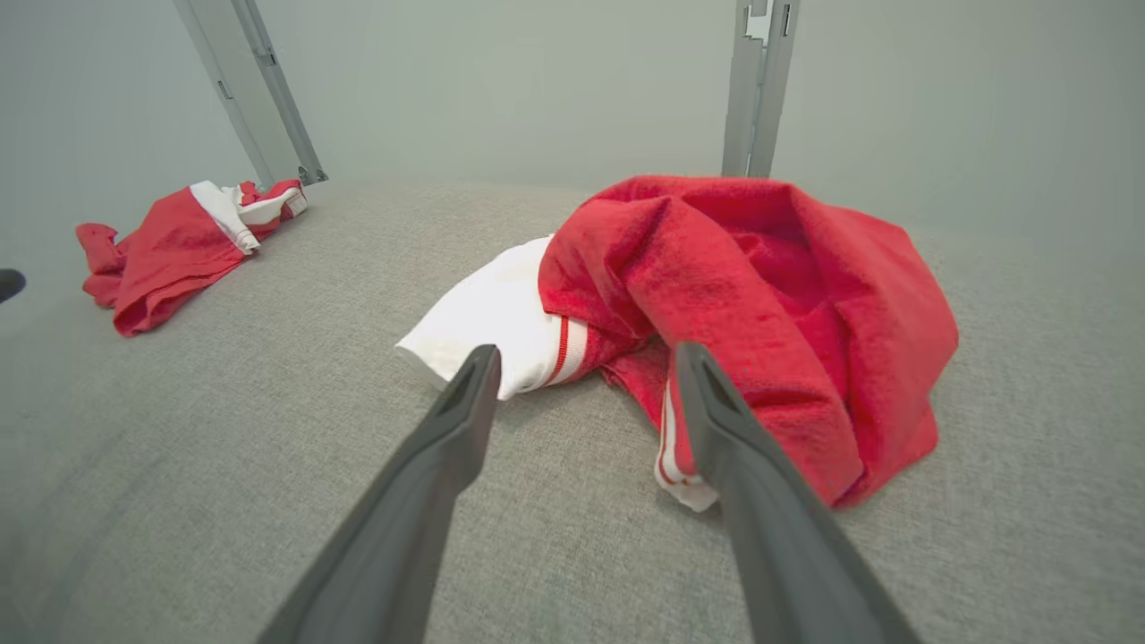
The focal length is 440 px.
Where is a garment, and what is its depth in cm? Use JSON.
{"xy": [742, 286], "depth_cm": 15.2}
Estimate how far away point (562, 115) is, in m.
0.737
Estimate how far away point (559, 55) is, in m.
0.681
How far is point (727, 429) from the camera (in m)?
0.080
